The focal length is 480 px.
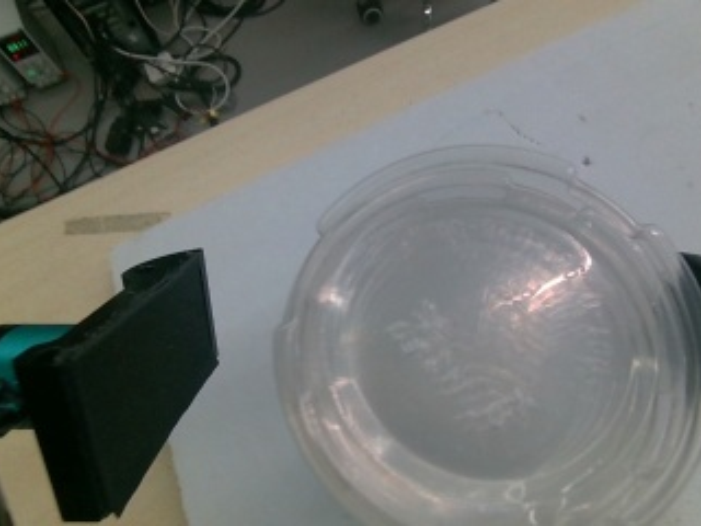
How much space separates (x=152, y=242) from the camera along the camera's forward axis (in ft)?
0.92

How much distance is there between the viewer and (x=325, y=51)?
1.22 metres

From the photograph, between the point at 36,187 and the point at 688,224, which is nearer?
the point at 688,224

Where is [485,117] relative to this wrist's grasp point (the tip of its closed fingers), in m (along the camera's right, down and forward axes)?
(0.064, -0.098, 0.180)

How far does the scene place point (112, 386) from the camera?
0.07 metres

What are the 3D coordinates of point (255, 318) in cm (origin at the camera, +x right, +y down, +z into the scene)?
(-4.9, 2.9, 25.2)

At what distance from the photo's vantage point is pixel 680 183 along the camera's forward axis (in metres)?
0.26

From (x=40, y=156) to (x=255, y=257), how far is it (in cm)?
117.8

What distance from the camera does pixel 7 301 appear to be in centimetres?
29.5

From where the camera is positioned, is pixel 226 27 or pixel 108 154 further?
pixel 226 27

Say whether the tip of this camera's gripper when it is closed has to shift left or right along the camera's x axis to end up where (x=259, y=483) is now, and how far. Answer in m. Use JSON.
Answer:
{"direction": "left", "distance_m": 0.061}

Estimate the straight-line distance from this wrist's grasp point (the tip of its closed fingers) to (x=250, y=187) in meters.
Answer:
0.20

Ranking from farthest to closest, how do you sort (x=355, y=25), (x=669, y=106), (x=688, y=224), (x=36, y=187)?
(x=355, y=25)
(x=36, y=187)
(x=669, y=106)
(x=688, y=224)

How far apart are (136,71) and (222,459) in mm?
1245

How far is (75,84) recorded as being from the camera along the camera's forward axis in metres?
1.28

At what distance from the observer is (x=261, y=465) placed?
0.22 metres

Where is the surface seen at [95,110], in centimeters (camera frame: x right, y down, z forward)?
(-62.7, -37.6, 121.9)

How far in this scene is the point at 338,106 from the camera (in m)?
0.33

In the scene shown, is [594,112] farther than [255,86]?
No

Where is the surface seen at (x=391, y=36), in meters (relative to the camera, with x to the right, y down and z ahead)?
(0.106, -0.587, 1.216)

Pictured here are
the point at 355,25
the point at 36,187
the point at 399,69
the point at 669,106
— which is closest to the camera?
the point at 669,106

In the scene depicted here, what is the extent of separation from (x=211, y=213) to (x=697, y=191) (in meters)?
0.28

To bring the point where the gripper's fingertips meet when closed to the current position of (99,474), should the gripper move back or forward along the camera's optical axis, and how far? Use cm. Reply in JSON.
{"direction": "back", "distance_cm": 4.8}

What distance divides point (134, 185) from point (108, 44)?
1055 millimetres

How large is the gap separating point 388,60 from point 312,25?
3.426ft

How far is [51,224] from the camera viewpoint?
1.035ft

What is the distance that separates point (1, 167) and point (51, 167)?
0.13m
